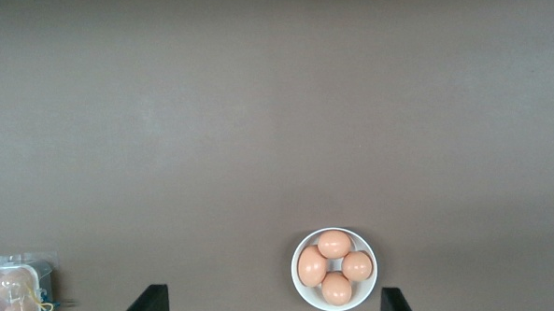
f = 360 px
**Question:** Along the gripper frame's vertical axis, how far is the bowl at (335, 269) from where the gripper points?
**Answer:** 13.7 cm down

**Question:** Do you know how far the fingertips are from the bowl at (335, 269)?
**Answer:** 38.0 cm

